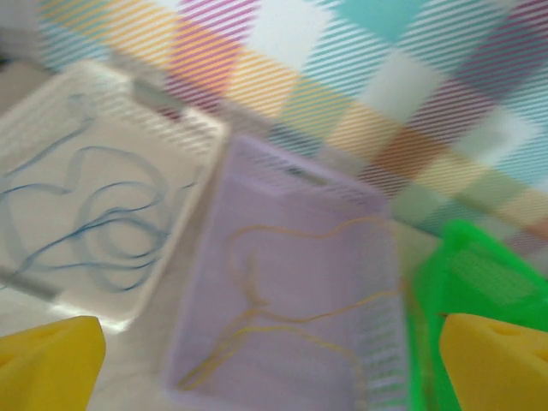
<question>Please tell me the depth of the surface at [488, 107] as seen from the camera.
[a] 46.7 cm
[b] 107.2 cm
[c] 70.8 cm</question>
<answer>a</answer>
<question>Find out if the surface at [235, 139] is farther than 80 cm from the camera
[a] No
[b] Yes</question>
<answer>a</answer>
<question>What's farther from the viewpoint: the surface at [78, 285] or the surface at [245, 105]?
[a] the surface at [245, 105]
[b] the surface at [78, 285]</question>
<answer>a</answer>
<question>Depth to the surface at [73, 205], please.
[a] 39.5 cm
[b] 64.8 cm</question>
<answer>a</answer>
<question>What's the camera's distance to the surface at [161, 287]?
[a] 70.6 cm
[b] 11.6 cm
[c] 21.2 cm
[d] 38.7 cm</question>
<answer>d</answer>
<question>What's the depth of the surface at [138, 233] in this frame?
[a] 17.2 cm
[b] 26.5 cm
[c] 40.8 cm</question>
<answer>c</answer>
